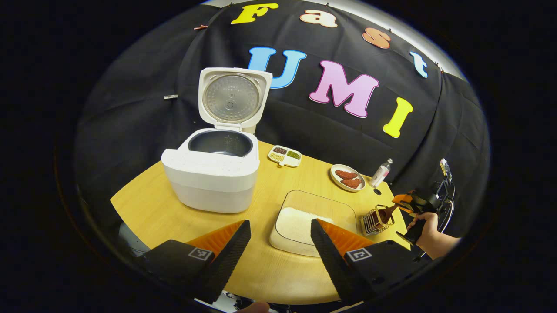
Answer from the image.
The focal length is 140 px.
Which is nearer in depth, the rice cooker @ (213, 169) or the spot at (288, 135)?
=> The closer one is the rice cooker @ (213, 169).
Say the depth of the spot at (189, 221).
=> It's about 10.9 inches away.
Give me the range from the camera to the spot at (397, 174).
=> About 29.3 inches.
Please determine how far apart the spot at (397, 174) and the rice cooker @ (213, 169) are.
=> approx 44.1 inches
